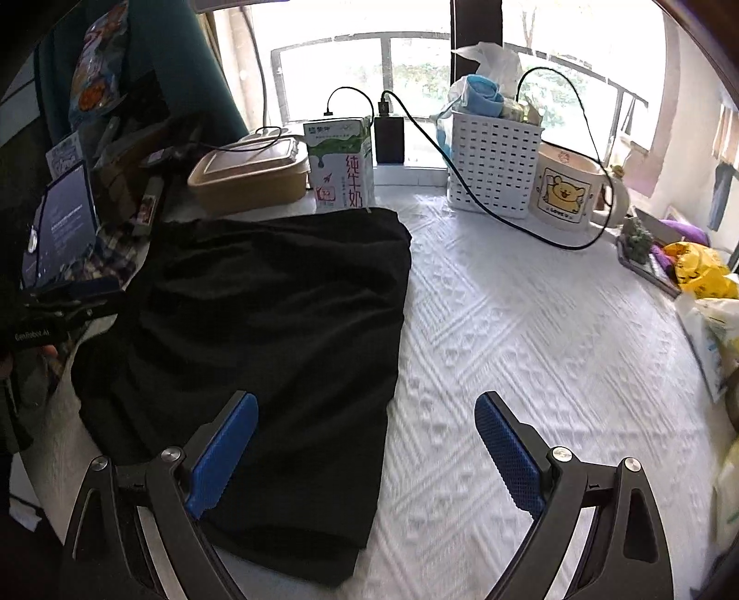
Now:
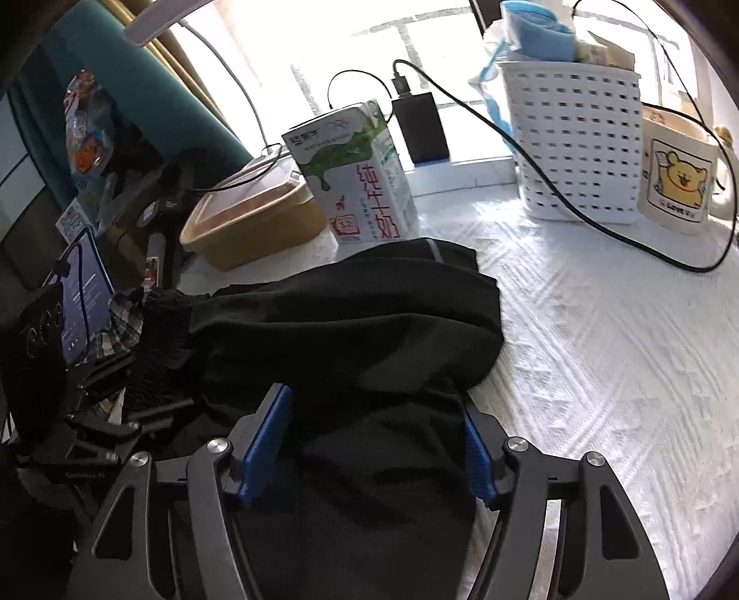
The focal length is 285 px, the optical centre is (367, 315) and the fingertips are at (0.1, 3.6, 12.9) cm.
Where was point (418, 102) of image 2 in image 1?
[391, 122]
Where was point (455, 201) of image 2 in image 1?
[401, 192]
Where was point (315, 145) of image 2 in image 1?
[324, 136]
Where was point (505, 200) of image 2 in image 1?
[436, 195]
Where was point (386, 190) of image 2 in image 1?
[362, 174]
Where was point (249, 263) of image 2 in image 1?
[239, 212]
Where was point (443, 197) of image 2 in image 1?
[393, 188]
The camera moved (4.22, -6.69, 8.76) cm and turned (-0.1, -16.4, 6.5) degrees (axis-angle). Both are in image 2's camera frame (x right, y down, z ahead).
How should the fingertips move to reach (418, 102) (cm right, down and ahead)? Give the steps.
In image 1: (391, 122)
Lens distortion: too large to triangulate
Estimated depth ≈ 18.4 cm
Right of the camera ≈ 4.2 cm
Down from the camera ≈ -17.5 cm
Offset = (right, down, depth) - fingertips = (4.2, -17.5, 18.4) - (0.1, 3.6, 12.9) = (4.1, -21.1, 5.5) cm
Between the fingers? no
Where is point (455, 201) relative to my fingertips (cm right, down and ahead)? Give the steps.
In image 1: (401, 192)
Lens distortion: too large to triangulate
Estimated depth ≈ 21.7 cm
Right of the camera ≈ 7.3 cm
Down from the camera ≈ -9.5 cm
Offset = (right, down, depth) - fingertips = (7.3, -9.5, 21.7) - (0.1, 3.6, 12.9) = (7.2, -13.1, 8.8) cm
Between the fingers? no
